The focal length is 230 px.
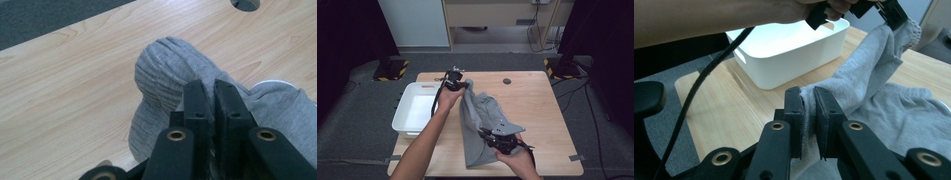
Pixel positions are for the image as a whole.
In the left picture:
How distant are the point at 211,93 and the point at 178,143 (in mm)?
53

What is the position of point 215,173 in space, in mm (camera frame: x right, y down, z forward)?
(24, 35, 94)

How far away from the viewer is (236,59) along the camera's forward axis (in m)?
0.30

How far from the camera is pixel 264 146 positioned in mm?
63

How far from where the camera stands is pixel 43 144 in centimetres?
25.3

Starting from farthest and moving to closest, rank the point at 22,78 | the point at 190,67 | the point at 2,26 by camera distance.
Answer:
the point at 2,26 → the point at 22,78 → the point at 190,67

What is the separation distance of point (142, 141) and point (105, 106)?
0.11 meters

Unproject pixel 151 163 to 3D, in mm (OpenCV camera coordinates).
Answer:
(-1, 19, 61)

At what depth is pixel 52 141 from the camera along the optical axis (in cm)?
25.5

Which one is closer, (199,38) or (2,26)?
(199,38)

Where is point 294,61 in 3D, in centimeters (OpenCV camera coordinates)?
(18.6, -3.9, 29.3)

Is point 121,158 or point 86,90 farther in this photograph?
point 86,90

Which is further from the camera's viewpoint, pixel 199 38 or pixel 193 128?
pixel 199 38

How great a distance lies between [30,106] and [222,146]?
25.6 cm

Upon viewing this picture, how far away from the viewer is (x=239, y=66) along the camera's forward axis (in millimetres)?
292

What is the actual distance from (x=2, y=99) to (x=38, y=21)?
1003 millimetres

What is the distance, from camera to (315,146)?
0.21 metres

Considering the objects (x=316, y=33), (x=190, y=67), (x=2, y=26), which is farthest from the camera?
(x=2, y=26)

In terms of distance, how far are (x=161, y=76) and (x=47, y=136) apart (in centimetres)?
16.9

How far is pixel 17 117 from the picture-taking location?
0.27 m

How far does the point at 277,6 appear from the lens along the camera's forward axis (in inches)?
13.58

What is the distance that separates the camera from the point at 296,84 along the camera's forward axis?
276 mm

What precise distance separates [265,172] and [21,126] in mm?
272
